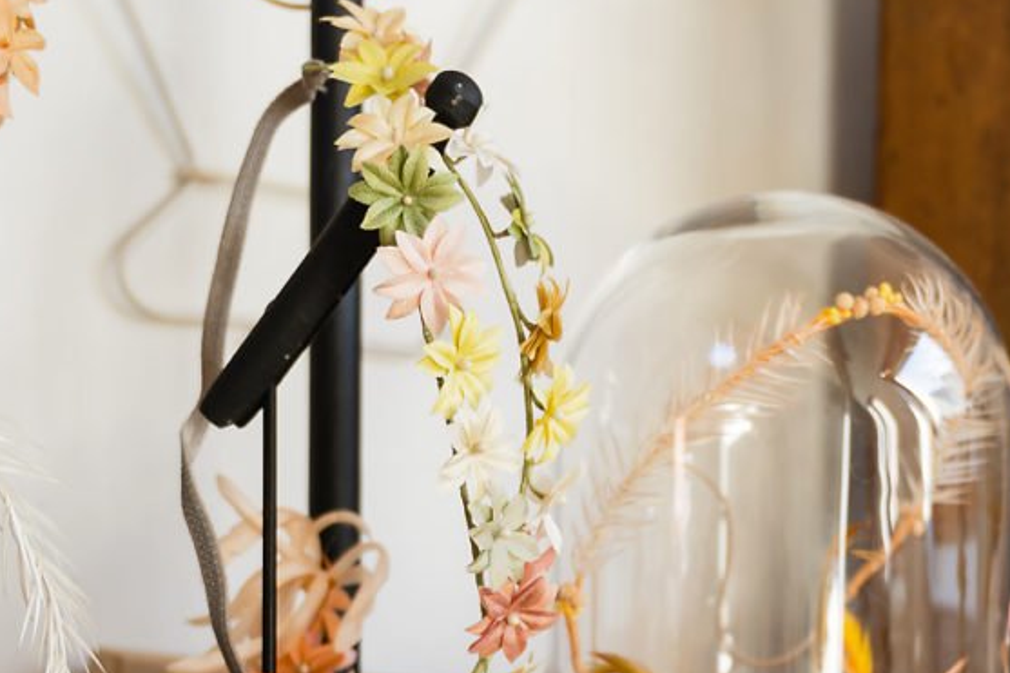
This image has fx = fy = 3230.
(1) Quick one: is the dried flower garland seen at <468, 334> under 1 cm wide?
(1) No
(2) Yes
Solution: 1
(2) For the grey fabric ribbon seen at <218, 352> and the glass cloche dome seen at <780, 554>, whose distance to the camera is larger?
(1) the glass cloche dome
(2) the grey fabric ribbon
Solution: 1
